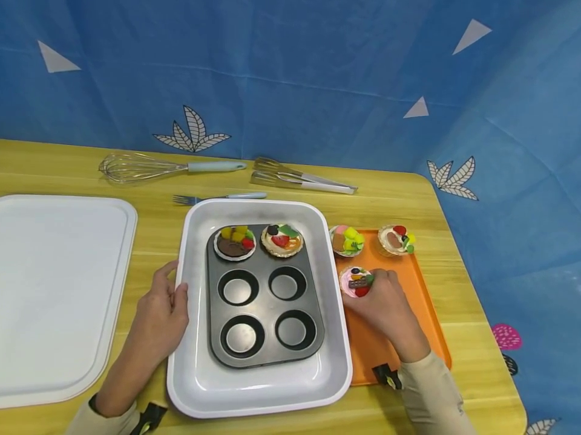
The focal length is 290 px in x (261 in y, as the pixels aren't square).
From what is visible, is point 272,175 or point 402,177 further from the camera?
point 402,177

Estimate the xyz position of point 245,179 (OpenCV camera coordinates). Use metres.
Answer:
(-0.099, -0.093, 0.649)

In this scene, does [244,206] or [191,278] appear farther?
[244,206]

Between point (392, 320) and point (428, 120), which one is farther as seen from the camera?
point (428, 120)

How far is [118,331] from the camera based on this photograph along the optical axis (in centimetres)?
43.7

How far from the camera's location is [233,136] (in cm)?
61.8

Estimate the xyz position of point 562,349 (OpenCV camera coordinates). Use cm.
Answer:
(49.0, 26.5, 54.1)

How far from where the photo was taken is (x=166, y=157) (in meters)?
0.625

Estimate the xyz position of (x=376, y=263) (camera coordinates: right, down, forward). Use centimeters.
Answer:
(17.7, 10.7, 61.3)

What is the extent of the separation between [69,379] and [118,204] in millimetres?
314

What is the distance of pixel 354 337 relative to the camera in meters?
0.516

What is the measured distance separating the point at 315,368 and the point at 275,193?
1.238 ft

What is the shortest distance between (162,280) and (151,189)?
26.5 centimetres

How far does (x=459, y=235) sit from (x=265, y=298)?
0.540 metres

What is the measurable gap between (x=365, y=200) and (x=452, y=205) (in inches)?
9.19

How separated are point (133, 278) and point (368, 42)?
56.2 centimetres

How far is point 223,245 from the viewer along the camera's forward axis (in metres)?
0.489

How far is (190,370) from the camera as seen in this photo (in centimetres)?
42.5

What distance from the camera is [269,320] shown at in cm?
47.4

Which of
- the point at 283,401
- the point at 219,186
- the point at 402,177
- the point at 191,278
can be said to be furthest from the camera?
the point at 402,177

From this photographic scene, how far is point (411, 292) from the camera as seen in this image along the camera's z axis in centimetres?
58.3

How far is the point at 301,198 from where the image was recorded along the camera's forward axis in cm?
65.3

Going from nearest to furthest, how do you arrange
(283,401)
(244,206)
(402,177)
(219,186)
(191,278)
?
(283,401) → (191,278) → (244,206) → (219,186) → (402,177)
